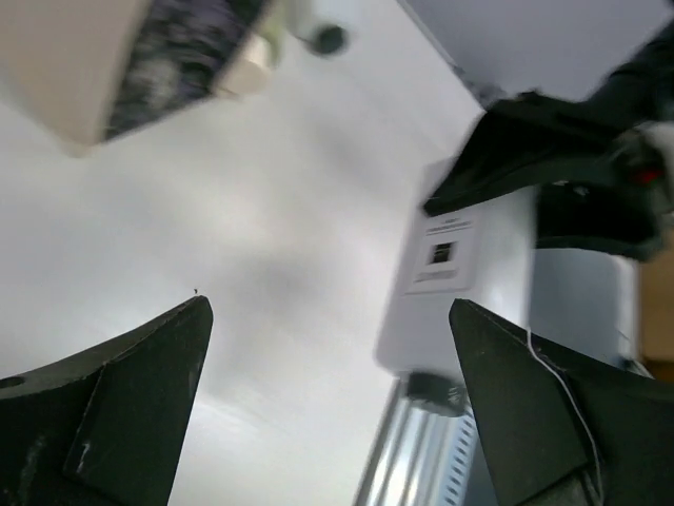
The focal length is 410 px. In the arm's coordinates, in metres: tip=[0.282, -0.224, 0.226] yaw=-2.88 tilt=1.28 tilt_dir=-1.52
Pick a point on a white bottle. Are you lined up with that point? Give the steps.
White bottle: pixel (326, 23)
Going straight down, the gripper lands at: (175, 357)
Error right in the picture ≈ 0.102 m
Error up in the picture ≈ 0.369 m
Picture right, in the arm's axes = (cos(yaw), sin(yaw)) = (cos(-2.88), sin(-2.88)) = (-0.966, -0.259)
Picture up, in the arm's axes = (-sin(yaw), cos(yaw)) = (0.259, -0.966)
Move = error right × picture right + error up × picture up = 0.102 × (-0.966, -0.259) + 0.369 × (0.259, -0.966) = (-0.003, -0.383) m
Target = tip + move = (0.282, -0.224) + (-0.003, -0.383) = (0.279, -0.607) m
Length of the move = √((-0.003)² + (-0.383)²) = 0.383 m
Lined up (within 0.02 m)? 0.383 ≥ 0.02, so no
